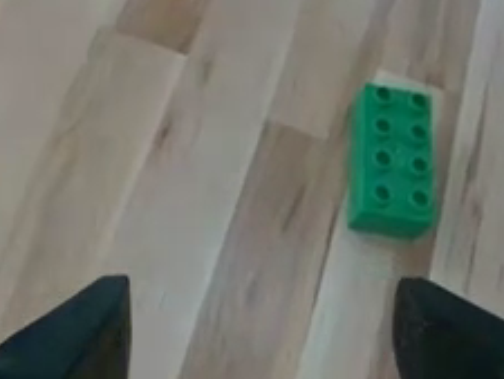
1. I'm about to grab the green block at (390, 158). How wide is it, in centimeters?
3.5 cm
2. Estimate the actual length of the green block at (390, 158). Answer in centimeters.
6.6 cm
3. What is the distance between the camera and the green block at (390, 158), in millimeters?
305 mm
